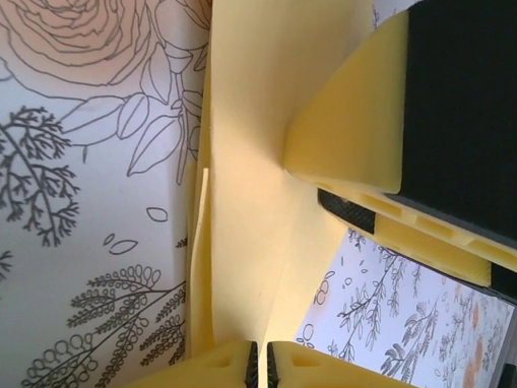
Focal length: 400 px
From the wrist camera's point of view, how high or low is the printed rose at (67, 29) relative to the gripper's aim (centimeters)? Leave out the unit. Use signs: + is down.
-7.1
What lateral correction lines the TCP up with the printed rose at (67, 29) (centimeters)? Leave out the unit. Count right as positive.
-3.5
How far does the hand need to go straight ahead to be even with the printed rose at (67, 29) (centimeters)? Leave out the unit.
0.7
